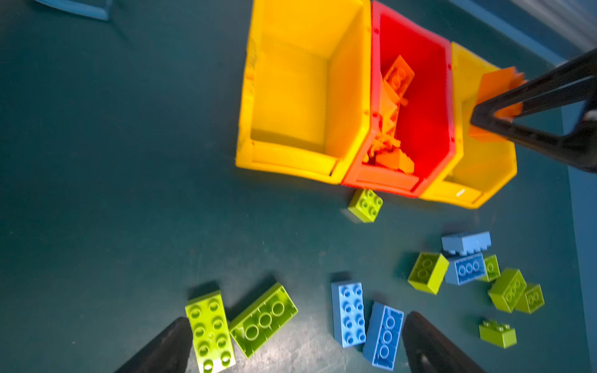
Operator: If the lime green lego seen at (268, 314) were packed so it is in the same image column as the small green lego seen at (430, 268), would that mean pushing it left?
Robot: No
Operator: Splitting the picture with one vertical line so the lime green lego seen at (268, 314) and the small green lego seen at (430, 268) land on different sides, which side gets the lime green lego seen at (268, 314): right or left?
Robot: Left
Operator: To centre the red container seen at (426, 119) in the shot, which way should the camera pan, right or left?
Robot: Right
